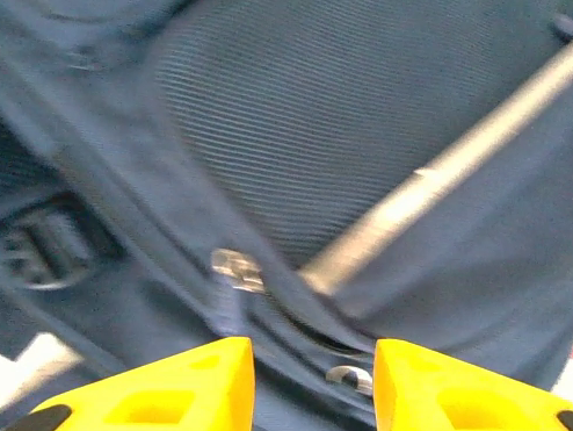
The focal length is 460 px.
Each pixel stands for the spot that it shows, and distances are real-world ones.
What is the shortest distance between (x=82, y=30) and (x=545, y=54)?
0.197m

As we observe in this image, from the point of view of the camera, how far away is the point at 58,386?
0.210 m

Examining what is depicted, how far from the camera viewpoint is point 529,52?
0.203 meters

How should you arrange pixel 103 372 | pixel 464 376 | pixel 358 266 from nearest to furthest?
pixel 464 376, pixel 358 266, pixel 103 372

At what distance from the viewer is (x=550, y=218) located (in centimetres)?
18.3

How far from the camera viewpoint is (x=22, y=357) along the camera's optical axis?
8.21 inches

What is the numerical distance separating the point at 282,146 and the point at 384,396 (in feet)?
0.303

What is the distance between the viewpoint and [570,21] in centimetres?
21.3

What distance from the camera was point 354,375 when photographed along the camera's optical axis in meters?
0.153

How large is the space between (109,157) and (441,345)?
13.3 centimetres

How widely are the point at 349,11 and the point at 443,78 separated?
48 millimetres

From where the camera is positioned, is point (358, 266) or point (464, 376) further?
point (358, 266)

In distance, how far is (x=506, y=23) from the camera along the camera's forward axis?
20.6cm

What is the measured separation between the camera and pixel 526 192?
0.178 meters

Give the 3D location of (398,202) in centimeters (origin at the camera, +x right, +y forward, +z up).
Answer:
(3.9, 15.7, 0.4)

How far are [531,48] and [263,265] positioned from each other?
0.165 m

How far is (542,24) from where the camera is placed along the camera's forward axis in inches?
8.32

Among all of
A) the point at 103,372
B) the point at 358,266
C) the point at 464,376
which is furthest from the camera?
the point at 103,372

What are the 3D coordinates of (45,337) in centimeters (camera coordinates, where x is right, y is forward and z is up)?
(-11.1, 21.4, -5.6)

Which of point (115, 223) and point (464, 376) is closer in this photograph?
point (464, 376)

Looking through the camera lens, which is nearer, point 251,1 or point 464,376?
point 464,376

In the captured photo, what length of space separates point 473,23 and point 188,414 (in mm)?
204

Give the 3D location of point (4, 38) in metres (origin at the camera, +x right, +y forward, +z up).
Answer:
(-0.101, 0.168, 0.063)
